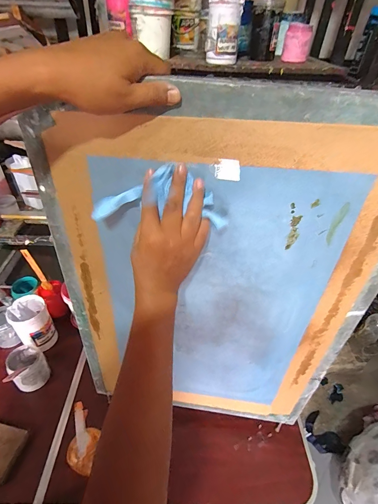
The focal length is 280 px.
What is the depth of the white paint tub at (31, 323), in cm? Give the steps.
Edges: (18, 298), (45, 352)
True size ~ 17.3 cm
Size in the image = sqrt((45 - 18)**2 + (352 - 298)**2) = 60 px
Distance = focal length * true size / size in the image = 280 * 17.3 / 60 = 80.7 cm
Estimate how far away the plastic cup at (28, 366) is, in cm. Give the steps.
Edges: (27, 345), (27, 393)
True size ~ 12.6 cm
Size in the image = 393 - 345 = 48 px
Distance = focal length * true size / size in the image = 280 * 12.6 / 48 = 73.5 cm
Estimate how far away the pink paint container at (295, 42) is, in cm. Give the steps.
Edges: (301, 22), (293, 63)
True size ~ 13.2 cm
Size in the image = sqrt((301 - 293)**2 + (63 - 22)**2) = 42 px
Distance = focal length * true size / size in the image = 280 * 13.2 / 42 = 88.0 cm
